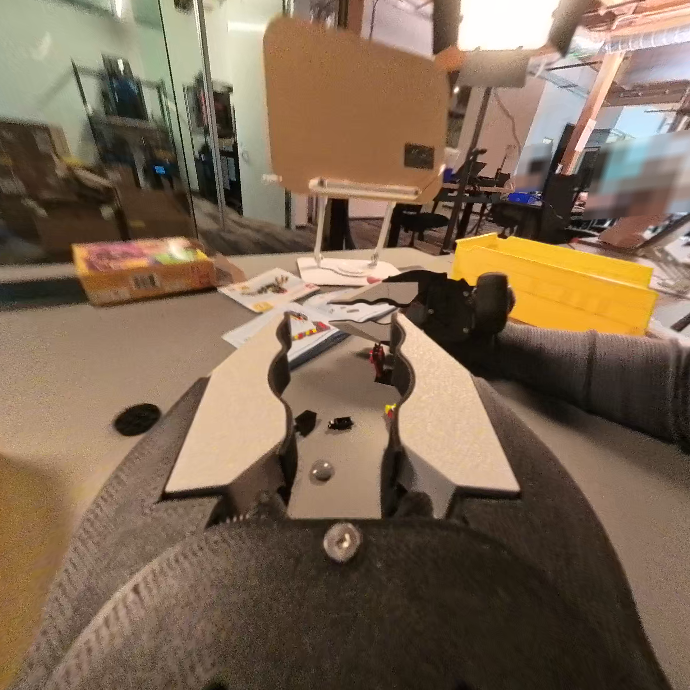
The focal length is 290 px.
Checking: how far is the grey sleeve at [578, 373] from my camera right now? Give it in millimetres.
294 mm from the camera.
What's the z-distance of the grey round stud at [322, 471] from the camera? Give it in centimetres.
Close to 21.7 cm.
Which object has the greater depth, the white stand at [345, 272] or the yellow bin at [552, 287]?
I'd go with the white stand.
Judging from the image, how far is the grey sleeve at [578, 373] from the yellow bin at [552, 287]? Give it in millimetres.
It comes to 212 mm.
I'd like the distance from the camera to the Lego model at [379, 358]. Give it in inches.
It's 11.9 in away.
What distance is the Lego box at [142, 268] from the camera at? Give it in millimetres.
394 mm, roughly.
